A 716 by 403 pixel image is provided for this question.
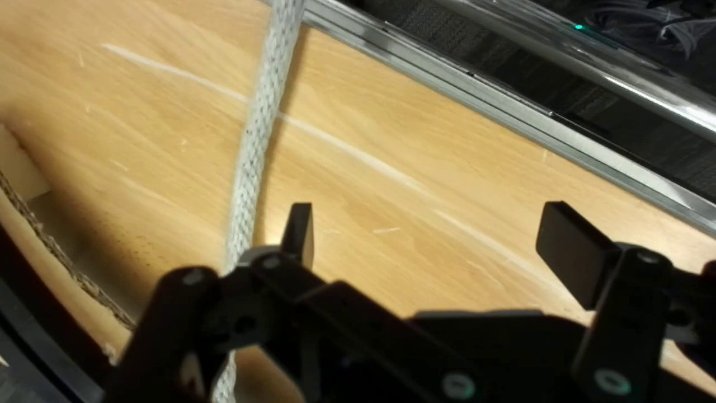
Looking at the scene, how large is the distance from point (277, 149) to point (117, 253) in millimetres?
179

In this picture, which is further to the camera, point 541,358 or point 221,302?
point 221,302

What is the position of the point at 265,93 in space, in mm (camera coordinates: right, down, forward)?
(-57, -68, 251)

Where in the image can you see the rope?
(251,150)

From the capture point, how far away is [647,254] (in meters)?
0.117

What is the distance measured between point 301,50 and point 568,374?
0.752ft

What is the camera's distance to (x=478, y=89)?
24.2cm

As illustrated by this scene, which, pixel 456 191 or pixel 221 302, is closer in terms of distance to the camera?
pixel 221 302

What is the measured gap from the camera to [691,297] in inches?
4.43

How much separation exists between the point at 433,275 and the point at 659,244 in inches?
5.19

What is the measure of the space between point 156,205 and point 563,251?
0.947 feet

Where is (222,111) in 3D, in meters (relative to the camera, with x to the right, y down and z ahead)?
(-0.093, -0.063, 0.278)

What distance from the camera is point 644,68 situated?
0.768ft

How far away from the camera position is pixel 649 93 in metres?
0.235

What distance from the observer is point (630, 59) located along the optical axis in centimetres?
23.6

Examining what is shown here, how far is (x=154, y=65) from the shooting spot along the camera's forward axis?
280mm

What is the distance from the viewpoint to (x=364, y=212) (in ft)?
0.909

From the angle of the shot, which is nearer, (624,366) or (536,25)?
(624,366)
